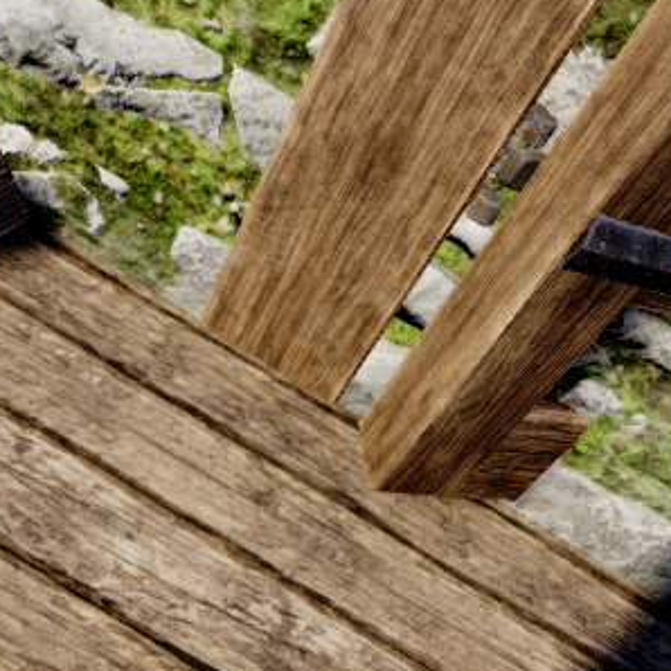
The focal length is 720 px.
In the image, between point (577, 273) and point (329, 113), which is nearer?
point (577, 273)

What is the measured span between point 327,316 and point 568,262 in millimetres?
672

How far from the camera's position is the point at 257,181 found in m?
1.62

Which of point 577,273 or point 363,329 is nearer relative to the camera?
point 577,273

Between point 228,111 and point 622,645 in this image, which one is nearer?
point 228,111

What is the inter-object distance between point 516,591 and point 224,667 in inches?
28.5

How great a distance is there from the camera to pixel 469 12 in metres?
1.24

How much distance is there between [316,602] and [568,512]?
0.71 meters

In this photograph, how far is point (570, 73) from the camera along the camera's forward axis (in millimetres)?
1251

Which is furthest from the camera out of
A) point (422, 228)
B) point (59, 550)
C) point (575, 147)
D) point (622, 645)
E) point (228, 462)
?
point (622, 645)

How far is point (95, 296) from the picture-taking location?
6.01ft

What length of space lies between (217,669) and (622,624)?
3.31 ft

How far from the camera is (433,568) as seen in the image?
1.72 metres

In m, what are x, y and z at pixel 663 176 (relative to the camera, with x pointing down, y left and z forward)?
(-0.27, -0.54, 1.14)

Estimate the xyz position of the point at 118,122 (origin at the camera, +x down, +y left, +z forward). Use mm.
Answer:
(-505, 503, 1653)

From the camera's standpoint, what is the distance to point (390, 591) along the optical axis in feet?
5.36

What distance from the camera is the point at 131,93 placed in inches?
62.8

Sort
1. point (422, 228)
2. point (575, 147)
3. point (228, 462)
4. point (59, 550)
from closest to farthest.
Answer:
point (575, 147) < point (59, 550) < point (422, 228) < point (228, 462)

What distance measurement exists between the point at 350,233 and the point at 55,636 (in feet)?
3.04

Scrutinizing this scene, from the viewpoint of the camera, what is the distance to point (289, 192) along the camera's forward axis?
1590 millimetres

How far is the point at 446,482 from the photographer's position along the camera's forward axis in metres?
1.78

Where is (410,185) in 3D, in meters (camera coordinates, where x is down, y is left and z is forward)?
(-0.32, -0.16, 1.48)

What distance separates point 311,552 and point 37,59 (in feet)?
4.15
